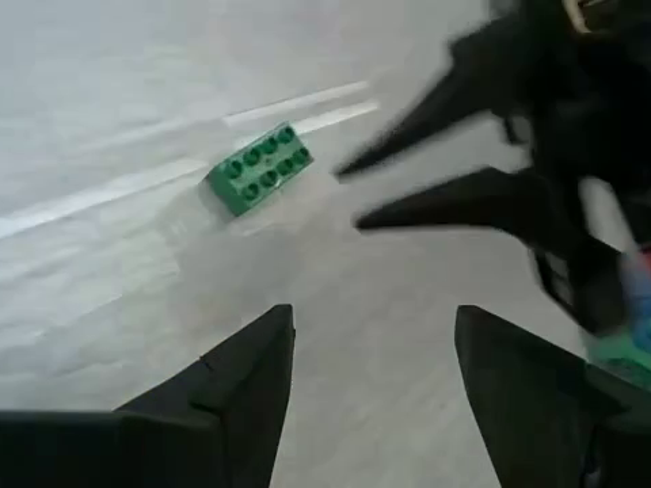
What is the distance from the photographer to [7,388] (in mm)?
191

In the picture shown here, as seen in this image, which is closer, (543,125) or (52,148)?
(543,125)

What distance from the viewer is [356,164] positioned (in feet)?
0.606

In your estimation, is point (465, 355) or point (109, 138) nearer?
point (465, 355)

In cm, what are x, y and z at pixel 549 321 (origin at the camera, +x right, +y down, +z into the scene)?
(23.4, 8.1, 45.7)

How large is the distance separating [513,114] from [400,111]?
228 mm

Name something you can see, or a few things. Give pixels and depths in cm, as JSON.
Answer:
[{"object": "long green block", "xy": [261, 168], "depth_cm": 26.9}]

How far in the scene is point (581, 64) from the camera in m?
0.155

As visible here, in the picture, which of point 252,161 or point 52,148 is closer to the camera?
point 52,148

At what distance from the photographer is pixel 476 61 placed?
6.41 inches

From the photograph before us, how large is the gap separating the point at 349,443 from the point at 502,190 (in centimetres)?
19.6

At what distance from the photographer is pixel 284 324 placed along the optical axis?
0.093 metres

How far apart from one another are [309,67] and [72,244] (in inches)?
8.58

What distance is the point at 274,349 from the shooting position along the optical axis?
0.277ft

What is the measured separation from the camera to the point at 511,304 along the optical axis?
0.424 metres

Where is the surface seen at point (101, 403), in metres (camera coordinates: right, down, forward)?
(-0.110, 0.078, 0.211)

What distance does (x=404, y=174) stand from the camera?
1.240 feet

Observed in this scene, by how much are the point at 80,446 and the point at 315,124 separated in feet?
1.034
